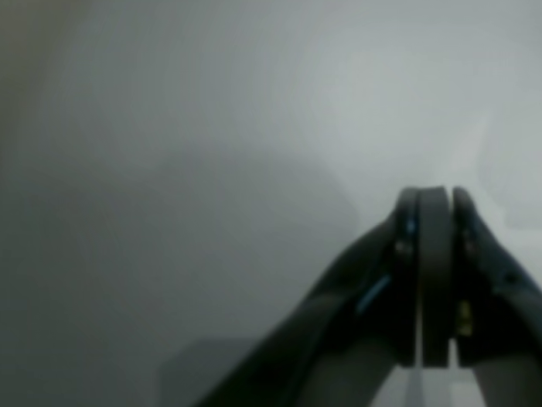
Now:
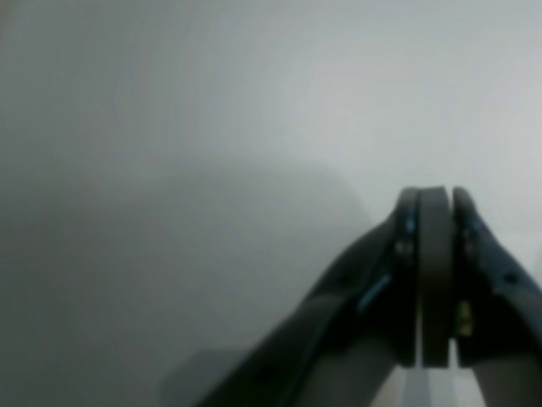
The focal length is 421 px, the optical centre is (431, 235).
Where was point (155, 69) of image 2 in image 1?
[258, 17]
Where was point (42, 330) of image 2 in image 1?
[134, 257]
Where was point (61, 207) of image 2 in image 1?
[160, 143]
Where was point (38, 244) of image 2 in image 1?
[136, 175]
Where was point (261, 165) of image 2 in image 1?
[354, 114]
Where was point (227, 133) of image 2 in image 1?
[324, 82]
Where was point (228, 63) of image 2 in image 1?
[329, 15]
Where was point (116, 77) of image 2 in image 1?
[220, 23]
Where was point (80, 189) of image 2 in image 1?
[179, 127]
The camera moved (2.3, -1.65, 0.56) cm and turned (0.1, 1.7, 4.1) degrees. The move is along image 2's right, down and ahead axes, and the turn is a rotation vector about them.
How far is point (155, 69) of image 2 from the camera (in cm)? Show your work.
Match in image 1: (258, 17)
Lens distortion: small
With the camera's turn undone = (258, 17) rotated by (-0.1, -1.7, -4.1) degrees = (228, 29)
Parallax in x = 228 - 155 = 73 px
Pixels from centre = 228 - 431 = -203 px
Depth = (focal length * move right - pixels from centre * move ahead) / parallax = (421 * 2.3 - (-203) * 0.56) / 73 = (968.3 - (-113.68)) / 73 = 1081.98 / 73 = 14.8 cm
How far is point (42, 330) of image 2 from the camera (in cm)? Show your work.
Match in image 1: (134, 257)
Lens distortion: too large to triangulate
Depth ≈ 14.2 cm
